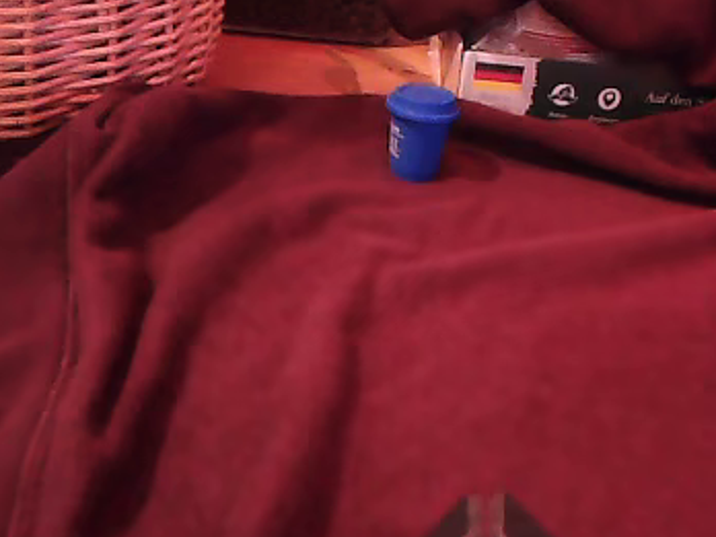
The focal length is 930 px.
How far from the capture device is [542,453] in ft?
0.989

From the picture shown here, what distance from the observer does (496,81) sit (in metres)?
0.526

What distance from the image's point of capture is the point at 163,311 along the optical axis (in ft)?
1.133

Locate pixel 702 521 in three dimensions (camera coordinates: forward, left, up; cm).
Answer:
(28.6, -11.0, -8.1)

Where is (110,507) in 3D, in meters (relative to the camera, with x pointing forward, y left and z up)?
(0.279, 0.073, -0.071)

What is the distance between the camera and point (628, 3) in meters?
0.494

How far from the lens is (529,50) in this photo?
1.694ft

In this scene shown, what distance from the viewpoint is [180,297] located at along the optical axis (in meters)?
0.353

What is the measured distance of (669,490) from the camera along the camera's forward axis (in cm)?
29.4

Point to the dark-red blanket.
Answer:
(564,398)

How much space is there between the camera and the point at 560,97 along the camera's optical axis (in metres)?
0.525
